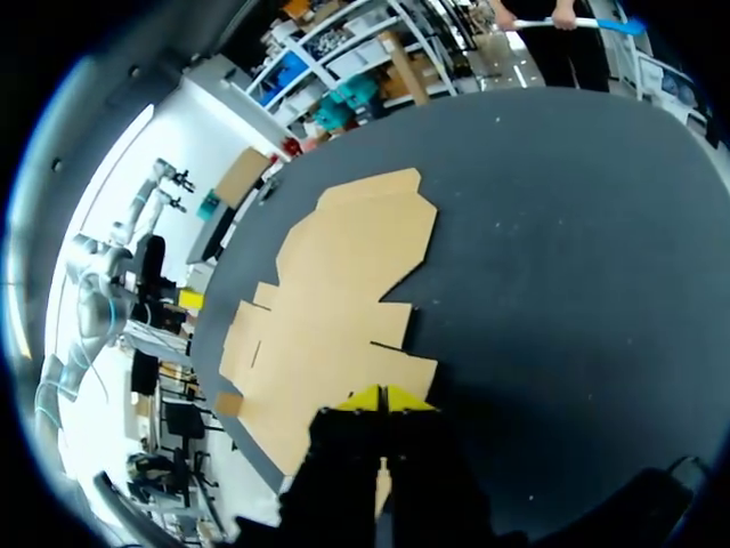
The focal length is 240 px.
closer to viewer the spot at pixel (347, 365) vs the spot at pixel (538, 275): The spot at pixel (538, 275).
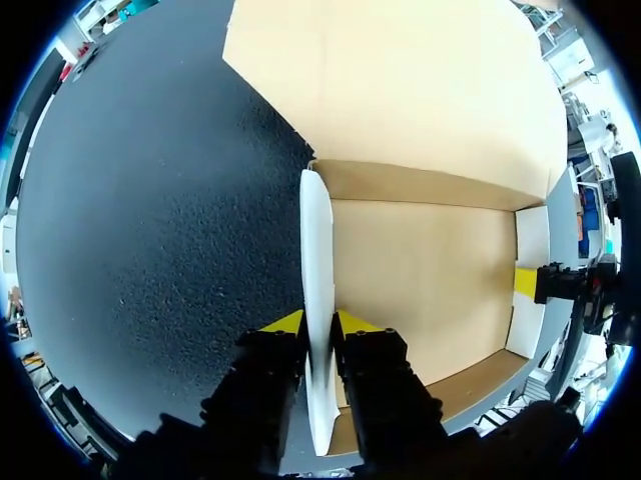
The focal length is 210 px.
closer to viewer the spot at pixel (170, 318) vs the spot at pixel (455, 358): The spot at pixel (170, 318).
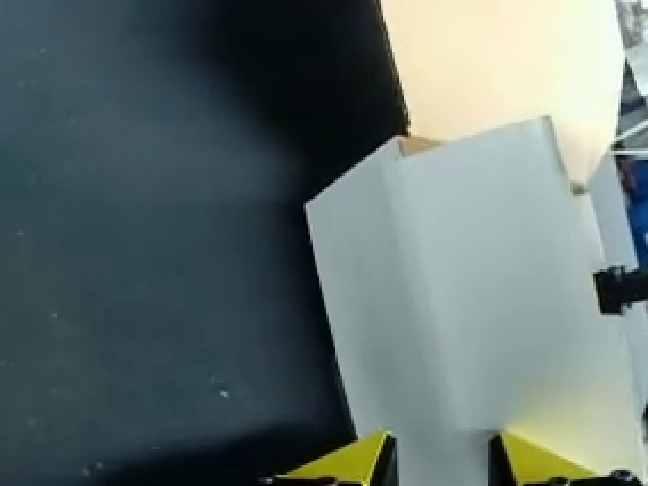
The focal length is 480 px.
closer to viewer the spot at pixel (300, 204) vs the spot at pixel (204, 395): The spot at pixel (204, 395).
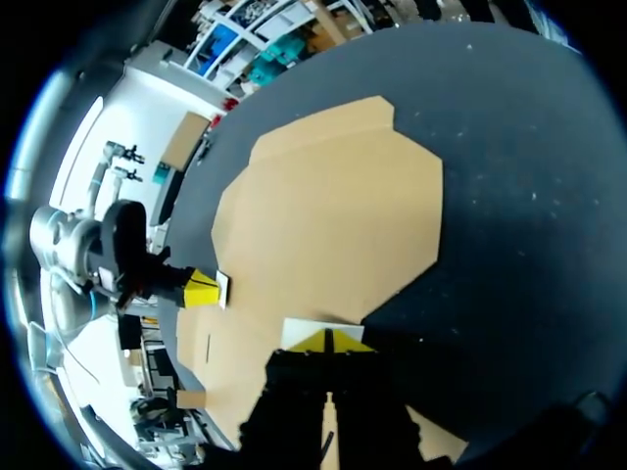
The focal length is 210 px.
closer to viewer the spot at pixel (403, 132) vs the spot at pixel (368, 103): The spot at pixel (403, 132).
